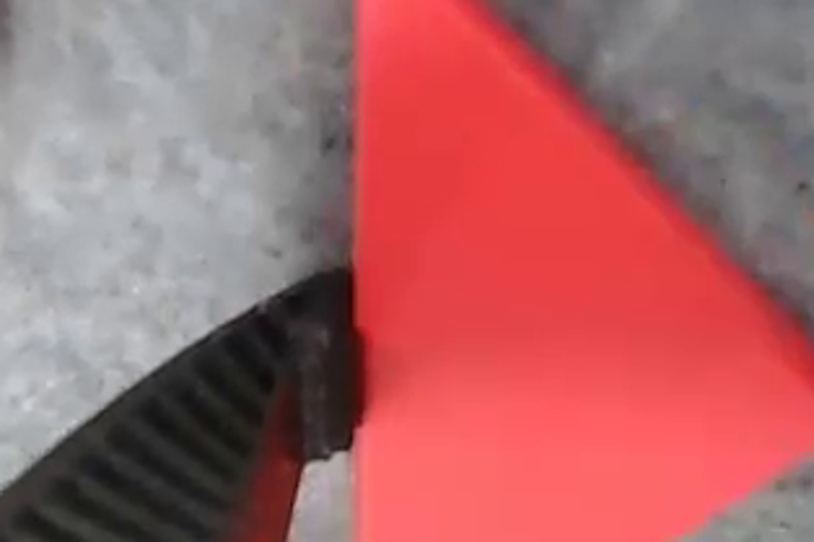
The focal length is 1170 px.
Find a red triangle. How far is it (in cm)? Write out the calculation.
Position in the image: (584, 379)
Edges: (355, 313), (788, 315)
Size in pixels = sqrt((788 - 355)^2 + (315 - 313)^2) = 433 px
Real size: about 4.2 cm
Depth = focal length * real size / size in pixels = 1170 * 4.2 / 433 = 11.3 cm
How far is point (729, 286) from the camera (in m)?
0.109
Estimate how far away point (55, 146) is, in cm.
11.1
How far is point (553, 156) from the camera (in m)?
0.103
